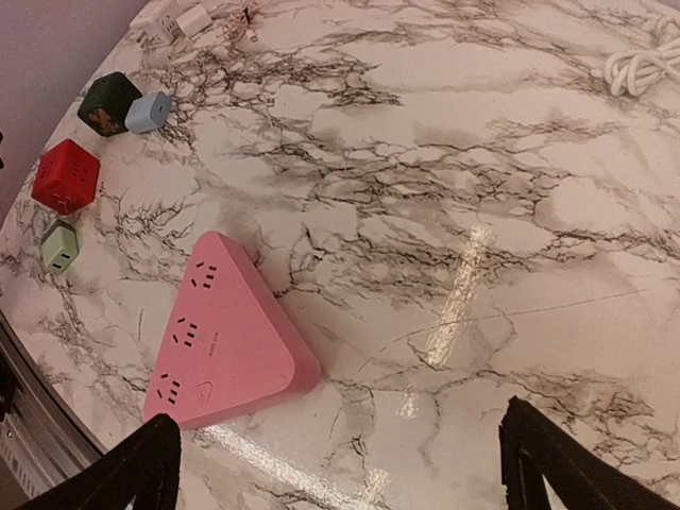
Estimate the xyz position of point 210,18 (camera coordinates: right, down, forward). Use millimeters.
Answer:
(-172, -334, 434)

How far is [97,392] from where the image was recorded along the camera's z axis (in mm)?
276

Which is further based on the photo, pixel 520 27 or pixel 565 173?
pixel 520 27

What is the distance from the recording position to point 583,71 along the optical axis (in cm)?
25.6

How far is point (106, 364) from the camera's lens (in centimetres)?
28.3

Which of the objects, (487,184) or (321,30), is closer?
(487,184)

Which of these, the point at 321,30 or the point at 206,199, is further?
the point at 321,30

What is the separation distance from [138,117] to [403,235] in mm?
311

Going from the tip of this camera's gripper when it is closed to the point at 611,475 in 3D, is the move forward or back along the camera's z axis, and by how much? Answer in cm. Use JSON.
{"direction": "back", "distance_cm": 4.2}

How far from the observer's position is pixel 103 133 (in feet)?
1.27

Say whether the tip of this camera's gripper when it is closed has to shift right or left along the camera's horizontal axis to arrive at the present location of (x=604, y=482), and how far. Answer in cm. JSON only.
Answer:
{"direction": "right", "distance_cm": 5.5}

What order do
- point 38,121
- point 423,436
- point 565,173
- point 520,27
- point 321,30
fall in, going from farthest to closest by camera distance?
point 38,121 > point 321,30 > point 520,27 > point 565,173 > point 423,436

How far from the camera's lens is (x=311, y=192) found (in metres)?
0.28

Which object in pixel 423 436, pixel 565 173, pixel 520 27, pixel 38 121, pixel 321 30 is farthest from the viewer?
pixel 38 121

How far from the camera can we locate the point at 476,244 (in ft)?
0.77

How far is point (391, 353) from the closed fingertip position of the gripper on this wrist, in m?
0.14

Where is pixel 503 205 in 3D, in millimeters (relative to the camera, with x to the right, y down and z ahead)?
(121, -33, 239)

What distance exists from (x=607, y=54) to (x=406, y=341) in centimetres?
34.0

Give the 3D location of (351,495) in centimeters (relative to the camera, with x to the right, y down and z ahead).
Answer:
(1.3, 15.6, 20.0)

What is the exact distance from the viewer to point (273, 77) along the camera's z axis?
345mm

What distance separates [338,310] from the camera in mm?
246

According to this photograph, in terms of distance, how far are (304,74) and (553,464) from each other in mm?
359

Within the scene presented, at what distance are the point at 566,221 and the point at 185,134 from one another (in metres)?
0.36

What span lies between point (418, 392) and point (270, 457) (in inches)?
4.31

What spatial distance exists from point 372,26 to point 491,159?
0.671ft

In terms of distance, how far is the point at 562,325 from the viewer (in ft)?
0.66

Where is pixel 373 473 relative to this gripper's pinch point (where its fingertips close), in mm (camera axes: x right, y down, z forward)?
(26, 88, 109)
